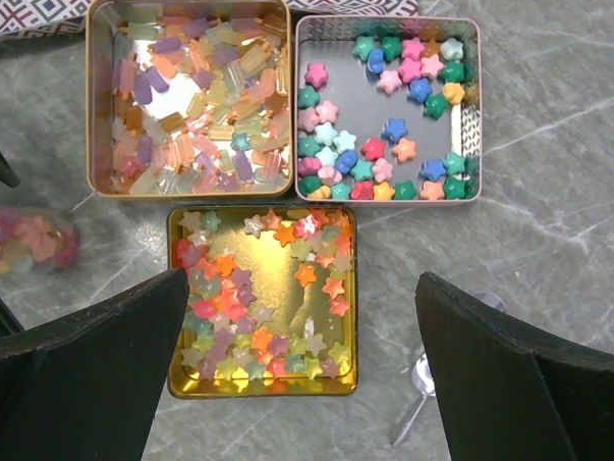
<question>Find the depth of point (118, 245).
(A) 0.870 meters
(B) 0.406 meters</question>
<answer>(B)</answer>
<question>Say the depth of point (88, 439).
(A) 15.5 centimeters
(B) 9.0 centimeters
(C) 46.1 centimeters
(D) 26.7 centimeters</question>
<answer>(B)</answer>
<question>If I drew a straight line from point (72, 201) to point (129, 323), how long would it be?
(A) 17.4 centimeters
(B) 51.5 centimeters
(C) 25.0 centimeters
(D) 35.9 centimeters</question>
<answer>(D)</answer>
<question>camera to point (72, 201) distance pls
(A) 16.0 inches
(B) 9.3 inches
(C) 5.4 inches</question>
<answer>(A)</answer>
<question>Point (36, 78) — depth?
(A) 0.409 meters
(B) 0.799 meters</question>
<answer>(A)</answer>
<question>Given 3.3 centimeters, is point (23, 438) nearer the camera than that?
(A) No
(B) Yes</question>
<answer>(A)</answer>
